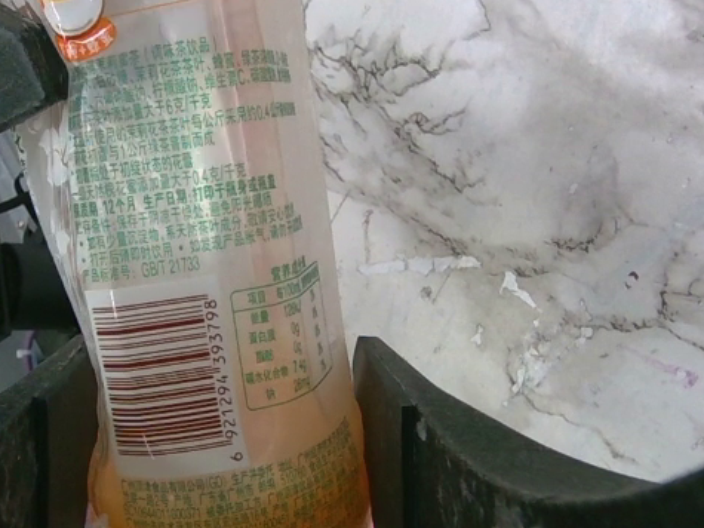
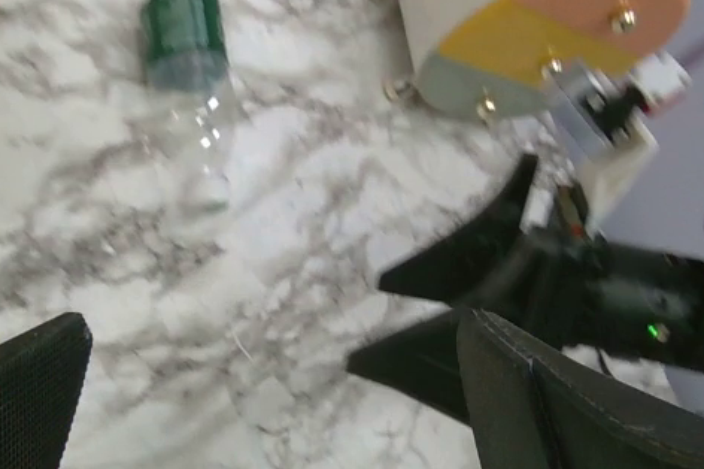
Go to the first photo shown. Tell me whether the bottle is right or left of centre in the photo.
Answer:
Left
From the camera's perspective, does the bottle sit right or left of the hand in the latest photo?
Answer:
Left
